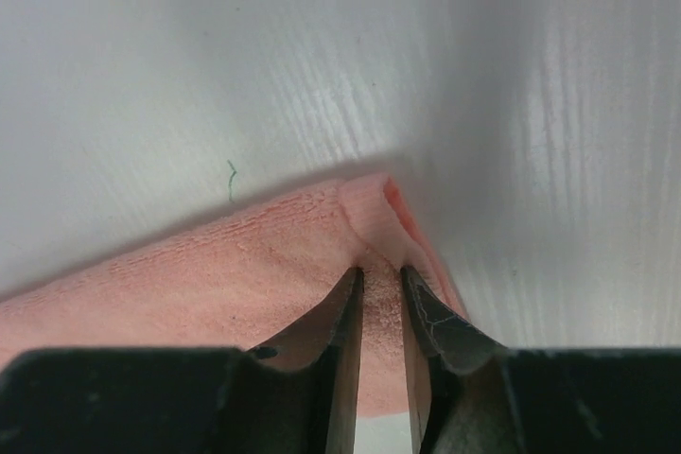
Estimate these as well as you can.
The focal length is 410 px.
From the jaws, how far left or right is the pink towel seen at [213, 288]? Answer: 7.1 cm left.
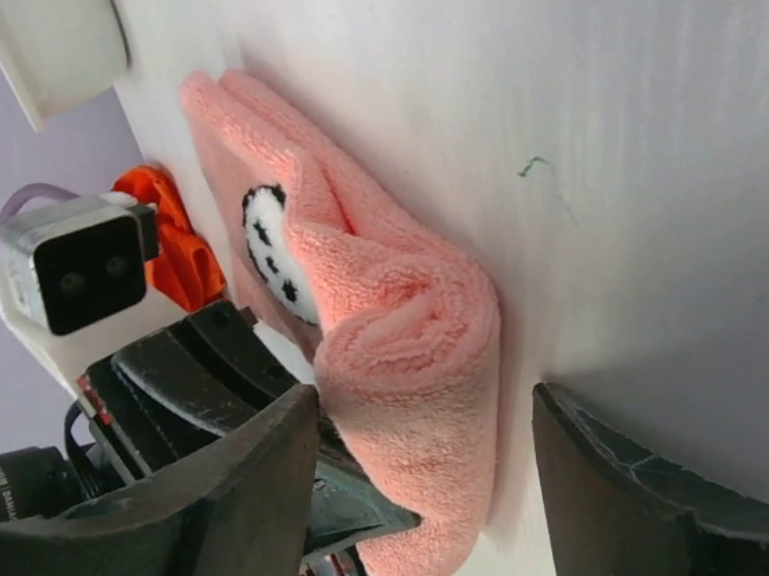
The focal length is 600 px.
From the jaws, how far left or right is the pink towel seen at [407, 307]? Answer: 0.5 cm left.
